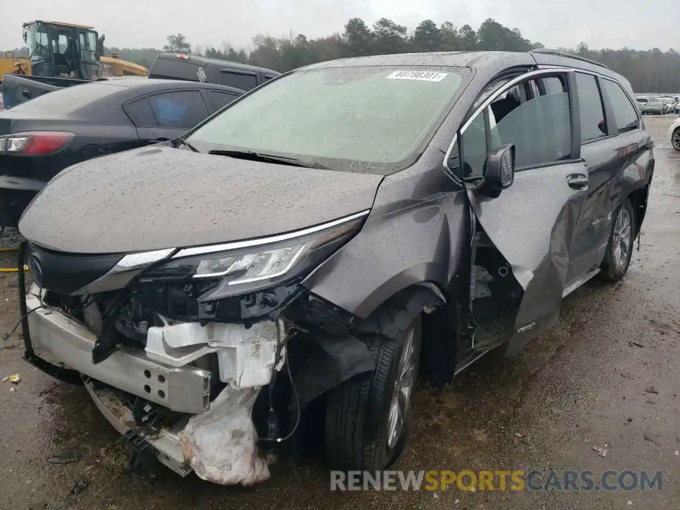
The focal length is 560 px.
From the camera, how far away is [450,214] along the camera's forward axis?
2494mm

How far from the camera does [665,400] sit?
324 centimetres

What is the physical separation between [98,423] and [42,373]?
701 millimetres

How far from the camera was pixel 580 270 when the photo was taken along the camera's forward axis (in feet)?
13.0

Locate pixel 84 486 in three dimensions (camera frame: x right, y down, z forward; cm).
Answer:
(-106, 96, 232)

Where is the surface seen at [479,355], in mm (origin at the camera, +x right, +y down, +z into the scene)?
(764, 546, 3068)

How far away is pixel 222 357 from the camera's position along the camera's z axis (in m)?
1.92

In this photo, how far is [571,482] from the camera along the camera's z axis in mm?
2533

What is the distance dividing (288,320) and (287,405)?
0.38 metres

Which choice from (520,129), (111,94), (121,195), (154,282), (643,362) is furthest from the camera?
(111,94)

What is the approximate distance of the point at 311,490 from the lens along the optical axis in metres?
2.37

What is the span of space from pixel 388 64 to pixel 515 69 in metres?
0.72

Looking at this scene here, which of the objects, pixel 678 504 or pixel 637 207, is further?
pixel 637 207

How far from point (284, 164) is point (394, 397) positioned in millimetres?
1154

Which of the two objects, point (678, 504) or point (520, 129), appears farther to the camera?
point (520, 129)

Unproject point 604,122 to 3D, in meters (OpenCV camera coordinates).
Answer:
(2.00, -1.00, 4.26)

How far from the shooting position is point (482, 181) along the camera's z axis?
261 centimetres

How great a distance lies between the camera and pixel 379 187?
88.5 inches

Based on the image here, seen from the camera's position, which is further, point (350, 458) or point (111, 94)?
point (111, 94)

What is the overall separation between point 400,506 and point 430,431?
0.60 metres

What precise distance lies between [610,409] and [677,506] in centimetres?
77

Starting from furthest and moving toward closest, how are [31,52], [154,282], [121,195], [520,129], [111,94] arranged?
[31,52] > [111,94] > [520,129] > [121,195] > [154,282]

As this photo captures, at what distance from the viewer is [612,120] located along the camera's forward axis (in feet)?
14.4
